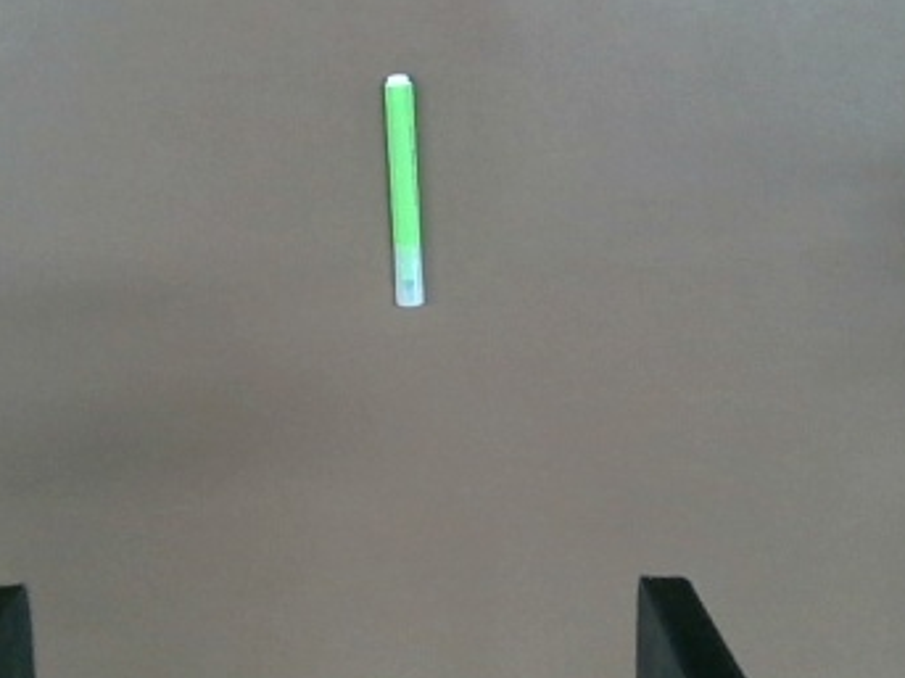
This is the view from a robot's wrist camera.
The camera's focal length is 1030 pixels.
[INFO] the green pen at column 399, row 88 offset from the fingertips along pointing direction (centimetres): 42.5
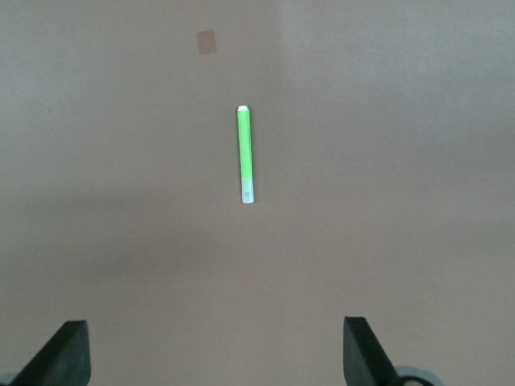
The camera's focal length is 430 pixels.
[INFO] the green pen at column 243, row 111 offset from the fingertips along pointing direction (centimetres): 42.6
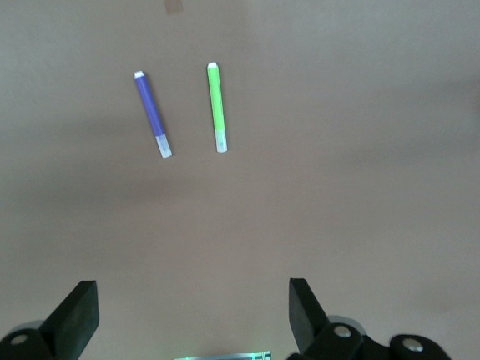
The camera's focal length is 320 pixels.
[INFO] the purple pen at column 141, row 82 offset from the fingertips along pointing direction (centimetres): 31.9
